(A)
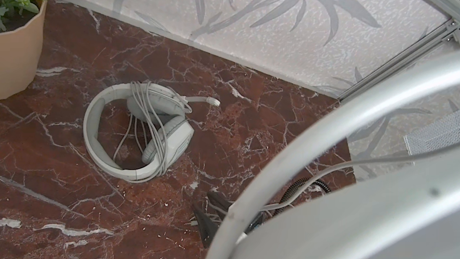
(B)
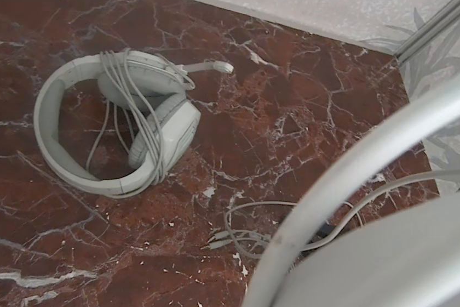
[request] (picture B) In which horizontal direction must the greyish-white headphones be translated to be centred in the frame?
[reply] right
